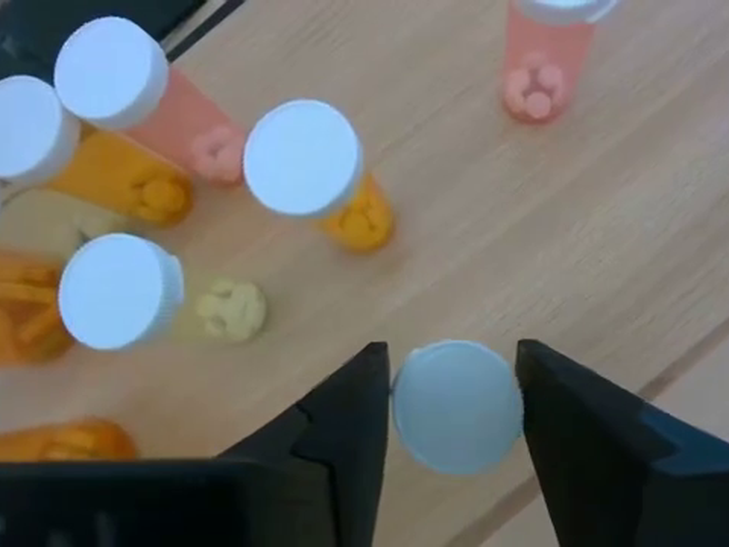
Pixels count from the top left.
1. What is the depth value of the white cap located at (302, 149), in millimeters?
109
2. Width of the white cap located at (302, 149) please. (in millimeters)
27
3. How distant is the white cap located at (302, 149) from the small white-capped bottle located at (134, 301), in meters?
0.050
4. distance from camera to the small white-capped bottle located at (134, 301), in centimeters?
10.8
